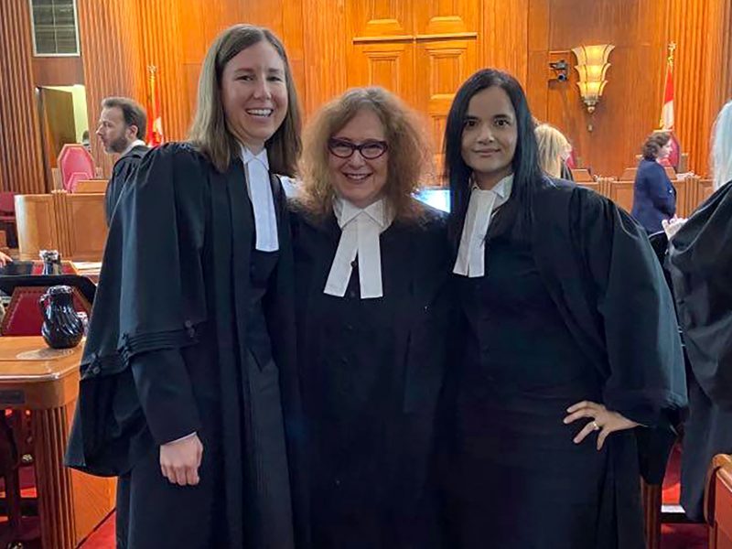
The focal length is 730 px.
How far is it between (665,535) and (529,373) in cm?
169

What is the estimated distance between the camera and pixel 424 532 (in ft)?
7.02

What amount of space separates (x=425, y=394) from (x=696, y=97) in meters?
9.70

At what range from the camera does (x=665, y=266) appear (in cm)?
281

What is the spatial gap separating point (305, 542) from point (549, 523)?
0.66 meters

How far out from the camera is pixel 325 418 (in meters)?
2.08

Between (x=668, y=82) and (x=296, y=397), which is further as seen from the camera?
(x=668, y=82)

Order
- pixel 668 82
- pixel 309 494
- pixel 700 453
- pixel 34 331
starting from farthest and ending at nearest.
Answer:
pixel 668 82
pixel 34 331
pixel 700 453
pixel 309 494

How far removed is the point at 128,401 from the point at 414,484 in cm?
84

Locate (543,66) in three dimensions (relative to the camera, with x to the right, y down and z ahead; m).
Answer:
(2.59, -3.04, 10.72)

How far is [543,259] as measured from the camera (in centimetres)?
185

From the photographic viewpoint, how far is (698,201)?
27.1 ft

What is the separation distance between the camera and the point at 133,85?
10742 millimetres

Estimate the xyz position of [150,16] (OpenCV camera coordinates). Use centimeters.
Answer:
(-323, -388, 1100)

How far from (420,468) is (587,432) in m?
0.49

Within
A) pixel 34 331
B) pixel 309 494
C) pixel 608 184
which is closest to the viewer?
pixel 309 494

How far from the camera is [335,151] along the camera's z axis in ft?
6.77

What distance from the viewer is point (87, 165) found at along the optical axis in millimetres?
10117

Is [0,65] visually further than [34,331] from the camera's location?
Yes

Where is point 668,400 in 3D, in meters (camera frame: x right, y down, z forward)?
(0.74, 0.31, 1.80)

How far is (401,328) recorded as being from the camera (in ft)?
6.64

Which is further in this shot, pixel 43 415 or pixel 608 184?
pixel 608 184

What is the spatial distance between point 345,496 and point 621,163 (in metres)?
9.71
